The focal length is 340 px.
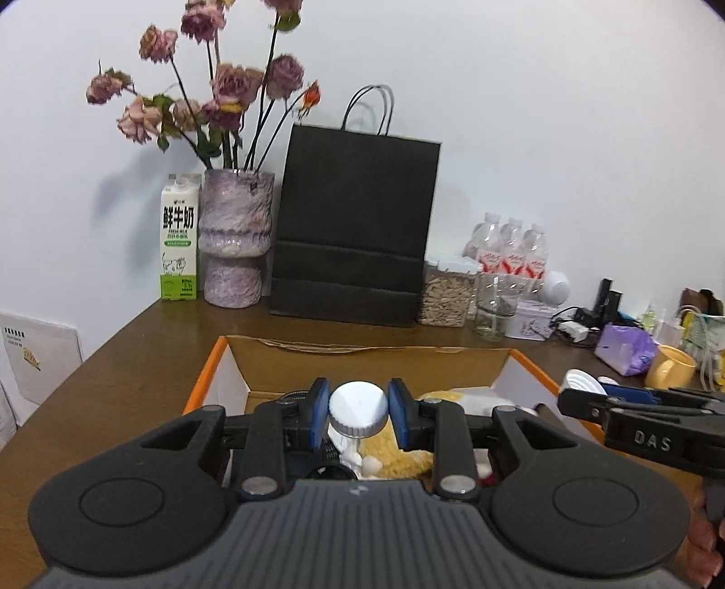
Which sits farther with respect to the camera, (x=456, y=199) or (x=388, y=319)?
(x=456, y=199)

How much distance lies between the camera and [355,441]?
0.25 m

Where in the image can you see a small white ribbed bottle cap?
(357, 410)

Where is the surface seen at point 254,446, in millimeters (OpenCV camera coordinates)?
(-25, 34, 73)

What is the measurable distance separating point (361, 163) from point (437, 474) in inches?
20.99

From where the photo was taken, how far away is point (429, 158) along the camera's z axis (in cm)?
51.9

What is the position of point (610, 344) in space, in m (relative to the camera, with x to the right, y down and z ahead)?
(0.496, 0.082, 0.536)

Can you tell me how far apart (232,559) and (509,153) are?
0.78 m

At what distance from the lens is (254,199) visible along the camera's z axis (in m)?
0.52

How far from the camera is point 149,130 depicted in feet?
1.26

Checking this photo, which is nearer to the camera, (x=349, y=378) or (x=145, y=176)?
(x=349, y=378)

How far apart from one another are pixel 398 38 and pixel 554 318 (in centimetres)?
72.1

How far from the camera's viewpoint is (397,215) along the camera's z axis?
551 millimetres

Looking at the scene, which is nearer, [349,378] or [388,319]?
[349,378]

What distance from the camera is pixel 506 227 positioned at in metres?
0.67

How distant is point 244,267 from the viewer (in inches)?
22.21

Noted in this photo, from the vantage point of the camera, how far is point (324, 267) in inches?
22.34

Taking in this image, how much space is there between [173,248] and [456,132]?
59.3cm
